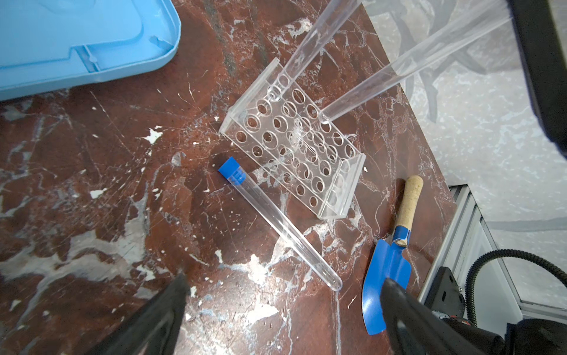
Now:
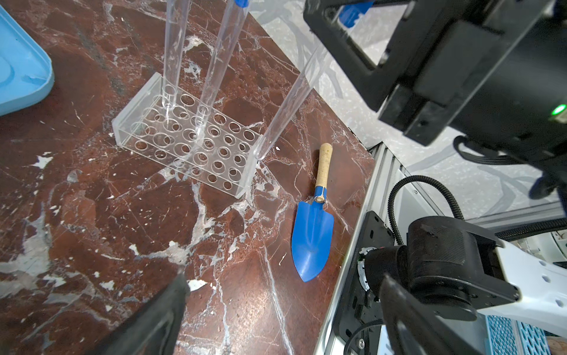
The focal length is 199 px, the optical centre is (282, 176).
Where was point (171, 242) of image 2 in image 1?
[253, 256]
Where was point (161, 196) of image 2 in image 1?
[251, 201]
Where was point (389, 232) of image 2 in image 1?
[460, 299]
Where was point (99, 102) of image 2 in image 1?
[211, 79]
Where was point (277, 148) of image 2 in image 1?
[365, 169]
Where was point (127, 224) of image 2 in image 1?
[217, 226]
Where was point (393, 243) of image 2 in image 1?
[463, 312]
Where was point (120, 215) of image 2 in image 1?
[212, 213]
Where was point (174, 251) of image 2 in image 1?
[254, 267]
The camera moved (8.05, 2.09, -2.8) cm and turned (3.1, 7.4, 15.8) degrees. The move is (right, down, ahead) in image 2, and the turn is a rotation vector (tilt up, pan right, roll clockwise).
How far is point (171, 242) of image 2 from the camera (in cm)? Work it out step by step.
Same point in image 1: (253, 256)
Lens distortion: small
Without the rotation = (253, 256) rotated by (-3.1, -7.4, -15.8) degrees = (251, 279)
Parallax in x = 251 − 171 = 80 px
Pixels from centre = 251 − 282 = -31 px
Depth = (focal length × move right − pixels from centre × move ahead) ÷ parallax = (199 × 8.05 − (-31) × (-2.8)) ÷ 80 = (1601.95 − 86.8) ÷ 80 = 1515.15 ÷ 80 = 18.9 cm
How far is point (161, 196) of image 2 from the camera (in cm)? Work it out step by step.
Same point in image 1: (251, 201)
Lens distortion: small
Without the rotation = (251, 201) rotated by (-3.1, -7.4, -15.8) degrees = (234, 224)
Parallax in x = 234 − 161 = 73 px
Pixels from centre = 234 − 282 = -48 px
Depth = (focal length × move right − pixels from centre × move ahead) ÷ parallax = (199 × 8.05 − (-48) × (-2.8)) ÷ 73 = (1601.95 − 134.4) ÷ 73 = 1467.55 ÷ 73 = 20.1 cm
